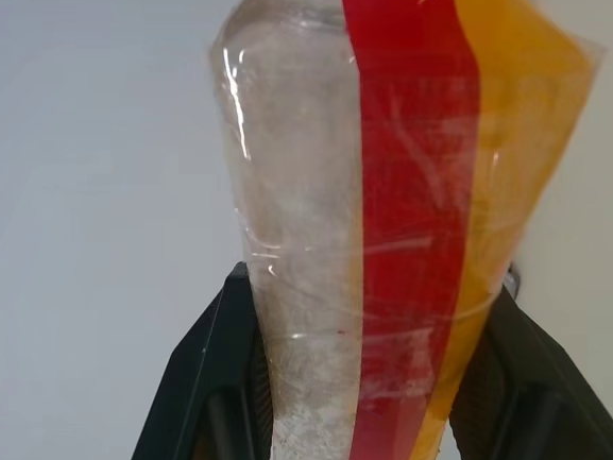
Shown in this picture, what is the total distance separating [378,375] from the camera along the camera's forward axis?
6.8cm

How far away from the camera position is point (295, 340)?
0.228ft

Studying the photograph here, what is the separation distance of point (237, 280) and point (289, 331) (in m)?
0.014

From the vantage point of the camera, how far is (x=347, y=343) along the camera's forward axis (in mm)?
66

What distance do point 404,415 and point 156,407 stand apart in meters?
0.041

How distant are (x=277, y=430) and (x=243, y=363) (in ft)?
0.090

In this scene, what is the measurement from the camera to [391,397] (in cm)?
7.0

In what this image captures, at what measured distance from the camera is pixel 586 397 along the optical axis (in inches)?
2.48

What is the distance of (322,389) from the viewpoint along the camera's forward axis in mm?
72

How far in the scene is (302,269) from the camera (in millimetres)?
64

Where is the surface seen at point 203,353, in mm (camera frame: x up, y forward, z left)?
(-19, 65, 16)

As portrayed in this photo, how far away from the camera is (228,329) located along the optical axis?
2.67 inches

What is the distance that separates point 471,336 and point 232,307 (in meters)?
0.039

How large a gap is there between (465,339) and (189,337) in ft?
0.144

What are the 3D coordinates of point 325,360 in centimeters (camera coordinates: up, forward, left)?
(-2.2, 6.9, -0.3)

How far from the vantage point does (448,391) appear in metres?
0.070

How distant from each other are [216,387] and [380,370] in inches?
1.02

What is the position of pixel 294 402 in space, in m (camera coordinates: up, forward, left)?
(-0.031, 0.076, 0.002)
